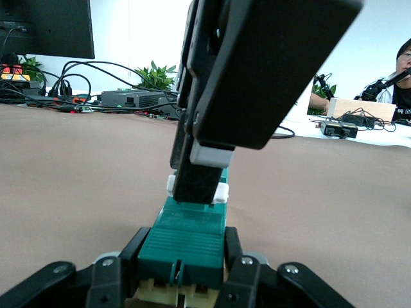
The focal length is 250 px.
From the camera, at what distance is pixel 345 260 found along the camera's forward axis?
7.11 inches

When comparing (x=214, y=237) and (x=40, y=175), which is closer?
(x=214, y=237)

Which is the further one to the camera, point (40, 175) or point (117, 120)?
point (117, 120)

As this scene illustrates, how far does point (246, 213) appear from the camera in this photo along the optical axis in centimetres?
23.2

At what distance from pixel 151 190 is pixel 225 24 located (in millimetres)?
191

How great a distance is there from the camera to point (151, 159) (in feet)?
1.160

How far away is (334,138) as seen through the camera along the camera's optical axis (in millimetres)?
635

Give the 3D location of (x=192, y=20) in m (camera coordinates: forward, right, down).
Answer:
(0.139, -0.008, -0.077)

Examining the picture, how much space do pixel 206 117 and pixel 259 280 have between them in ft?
0.239

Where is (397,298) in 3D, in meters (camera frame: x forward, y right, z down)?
(0.151, 0.116, 0.086)

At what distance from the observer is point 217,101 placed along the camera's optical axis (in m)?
0.102

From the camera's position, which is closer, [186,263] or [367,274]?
[186,263]

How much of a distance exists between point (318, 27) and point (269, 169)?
28.8cm

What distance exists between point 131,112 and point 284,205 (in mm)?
540

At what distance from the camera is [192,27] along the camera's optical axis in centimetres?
13.7

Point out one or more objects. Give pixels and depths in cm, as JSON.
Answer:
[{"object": "switch", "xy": [186, 240], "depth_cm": 13.5}]

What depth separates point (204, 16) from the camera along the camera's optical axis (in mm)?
113

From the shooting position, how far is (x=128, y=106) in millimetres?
723
